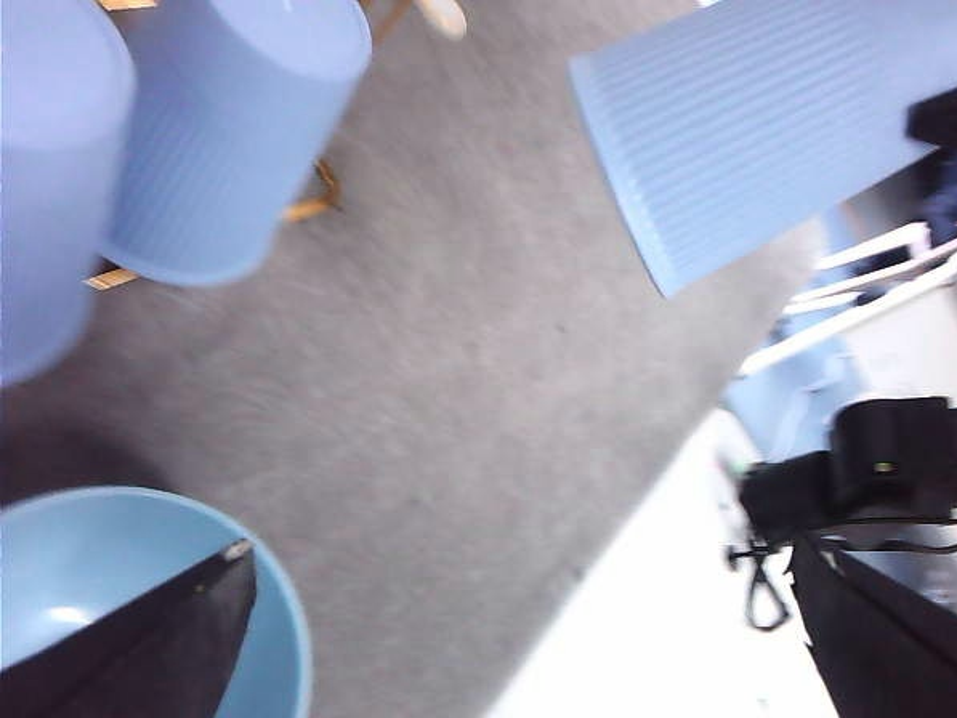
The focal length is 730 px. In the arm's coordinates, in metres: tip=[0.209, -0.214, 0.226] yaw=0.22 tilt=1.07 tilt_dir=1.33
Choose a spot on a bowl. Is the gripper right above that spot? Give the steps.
Bowl: pixel (279, 656)
Where the gripper would land: (151, 705)
Gap right in the picture ≈ 0.024 m
Gap up in the picture ≈ 0.012 m
Picture right, in the arm's axes = (cos(yaw), sin(yaw)) = (cos(0.22), sin(0.22)) = (0.976, 0.218)
Picture up, in the arm's axes = (-sin(yaw), cos(yaw)) = (-0.218, 0.976)
Move = gap right · picture right + gap up · picture up = 0.024 · (0.976, 0.218) + 0.012 · (-0.218, 0.976) = (0.021, 0.017) m
New position = tip + move = (0.209, -0.214) + (0.021, 0.017) = (0.230, -0.197) m
Length of the move = √(0.021² + 0.017²) = 0.027 m
Lined up (within 0.02 m)? 0.027 ≥ 0.02, so no
